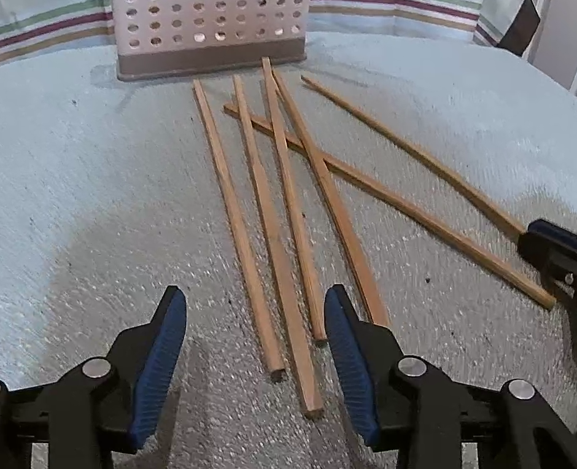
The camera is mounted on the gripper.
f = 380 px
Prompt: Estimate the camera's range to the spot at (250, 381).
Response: It's roughly 132mm from the lens.

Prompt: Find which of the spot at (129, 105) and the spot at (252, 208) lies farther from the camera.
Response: The spot at (129, 105), I'd say.

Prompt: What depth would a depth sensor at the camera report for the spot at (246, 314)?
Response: Estimated at 153mm.

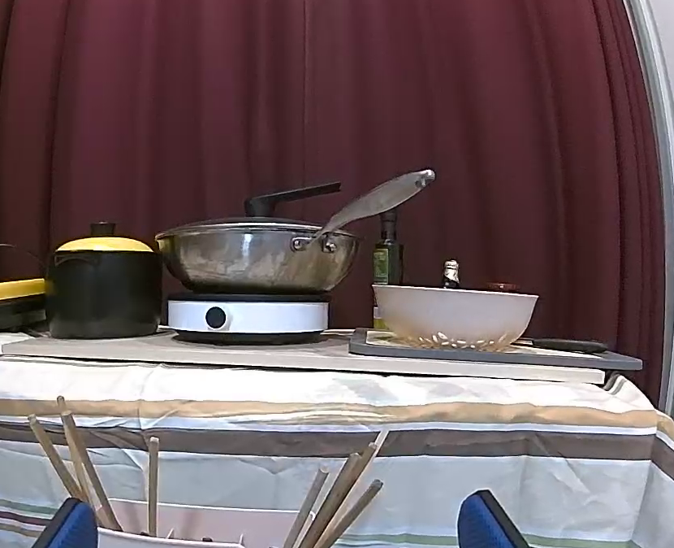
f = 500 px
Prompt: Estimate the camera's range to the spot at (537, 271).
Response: It's roughly 1056mm from the lens.

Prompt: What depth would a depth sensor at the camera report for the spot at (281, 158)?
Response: Estimated at 1128mm.

